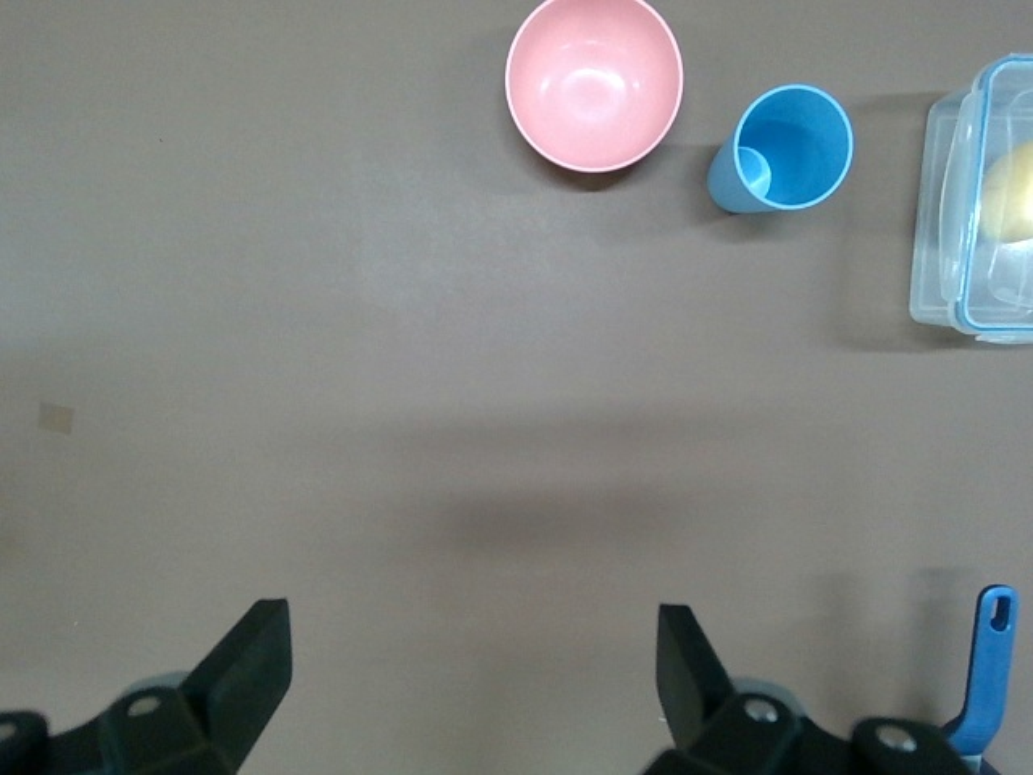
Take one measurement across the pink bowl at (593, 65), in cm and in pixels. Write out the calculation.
Physical size ≈ 13.7 cm
Edge pixels: (506, 86), (681, 86)
Apparent size = 681 − 506 = 175 px
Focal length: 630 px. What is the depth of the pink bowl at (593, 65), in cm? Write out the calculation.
Distance = focal length × physical size ÷ apparent size = 630 × 13.7 ÷ 175 = 49.3 cm
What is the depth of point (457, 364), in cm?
55.1
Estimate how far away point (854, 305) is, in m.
0.549
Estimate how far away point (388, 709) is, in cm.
59.0
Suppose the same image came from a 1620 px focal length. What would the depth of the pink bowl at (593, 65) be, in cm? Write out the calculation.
Distance = focal length × physical size ÷ apparent size = 1620 × 13.7 ÷ 175 = 126.8 cm
